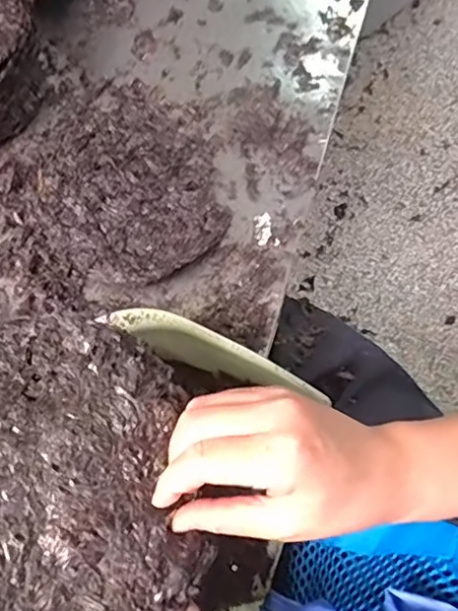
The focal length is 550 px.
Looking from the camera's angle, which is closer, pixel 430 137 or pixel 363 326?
pixel 363 326

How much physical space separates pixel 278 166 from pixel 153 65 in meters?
0.184

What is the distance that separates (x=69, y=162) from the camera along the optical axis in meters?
0.560

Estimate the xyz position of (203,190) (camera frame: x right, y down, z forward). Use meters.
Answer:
(-0.027, -0.114, 0.571)

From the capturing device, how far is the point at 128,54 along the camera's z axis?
0.641 m

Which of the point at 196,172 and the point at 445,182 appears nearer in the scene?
the point at 196,172

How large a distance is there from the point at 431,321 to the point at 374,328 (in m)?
0.134

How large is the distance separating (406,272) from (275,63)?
0.802m

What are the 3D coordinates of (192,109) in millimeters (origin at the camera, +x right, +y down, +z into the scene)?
(-42, -209, 619)

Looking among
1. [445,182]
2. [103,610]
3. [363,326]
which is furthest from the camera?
[445,182]

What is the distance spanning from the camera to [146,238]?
1.783 feet

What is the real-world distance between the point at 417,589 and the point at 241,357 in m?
0.202

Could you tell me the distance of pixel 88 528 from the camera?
275mm

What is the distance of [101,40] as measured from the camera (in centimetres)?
64.5

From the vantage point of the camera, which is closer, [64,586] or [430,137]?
[64,586]

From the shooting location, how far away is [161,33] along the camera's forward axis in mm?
656

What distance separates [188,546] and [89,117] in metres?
0.452

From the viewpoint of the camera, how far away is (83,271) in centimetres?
52.4

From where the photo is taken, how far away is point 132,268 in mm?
526

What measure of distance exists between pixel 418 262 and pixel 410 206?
0.487ft

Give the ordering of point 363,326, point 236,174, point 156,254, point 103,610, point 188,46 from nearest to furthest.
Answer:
1. point 103,610
2. point 156,254
3. point 236,174
4. point 188,46
5. point 363,326

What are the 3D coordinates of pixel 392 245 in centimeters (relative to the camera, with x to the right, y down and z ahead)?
(37.7, -13.4, 136.9)

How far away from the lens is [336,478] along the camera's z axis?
269 millimetres
